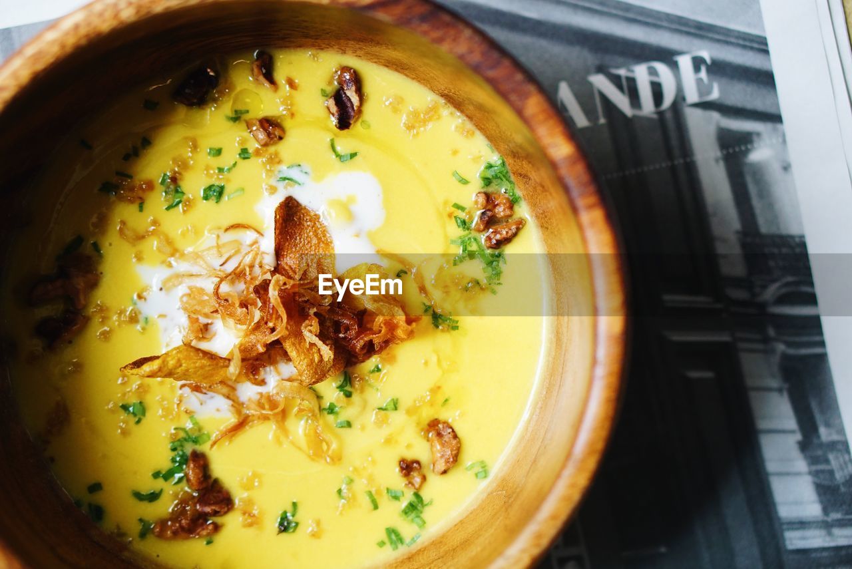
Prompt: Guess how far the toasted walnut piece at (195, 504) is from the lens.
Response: The depth is 10 inches.

